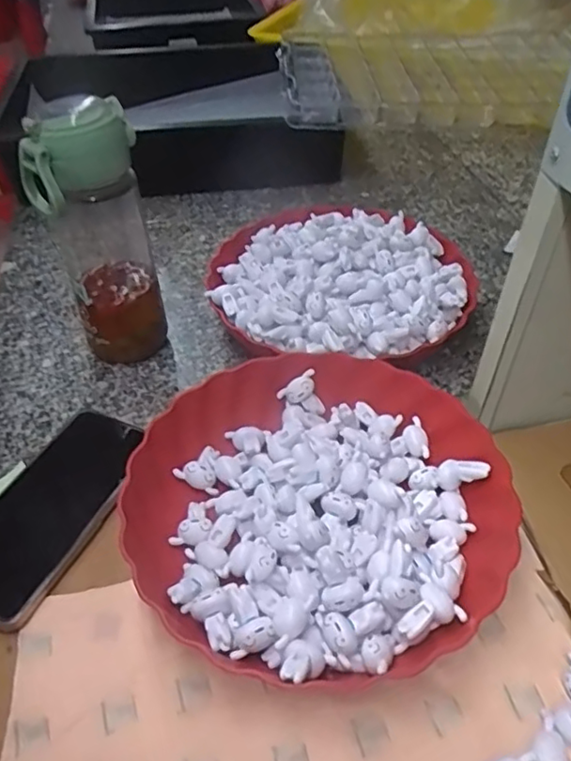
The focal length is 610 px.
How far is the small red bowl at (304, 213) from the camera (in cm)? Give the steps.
Edge pixels: (206, 275), (478, 293)
True span ≈ 25.7 cm
Apparent span = √((478 - 206)² + (293 - 275)²) = 273 px
Distance = focal length × true span / apparent span = 610 × 25.7 / 273 = 57.4 cm
